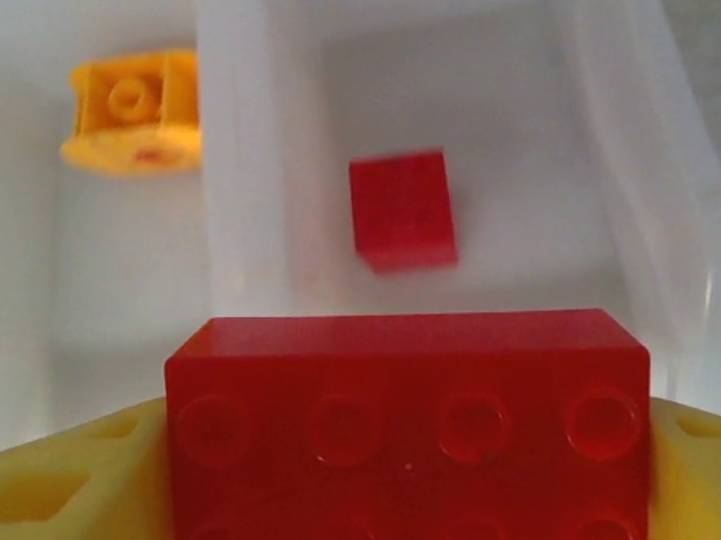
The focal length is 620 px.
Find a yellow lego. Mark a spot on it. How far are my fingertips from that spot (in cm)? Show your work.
Where the fingertips would meet: at (403, 432), depth ≈ 9.3 cm
Yellow lego: at (135, 115), depth ≈ 22.0 cm
Ahead = object depth - fingertip depth = 22.0 - 9.3 = 12.7 cm
Right of the fingertips ≈ -9.5 cm
Down from the fingertips ≈ -6.6 cm
Total distance = sqrt(ahead^2 + right^2 + down^2) = sqrt(12.7^2 + (-9.5)^2 + (-6.6)^2) = 17.2 cm
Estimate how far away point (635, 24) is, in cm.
16.9
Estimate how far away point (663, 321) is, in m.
0.184
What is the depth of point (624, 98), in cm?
18.5
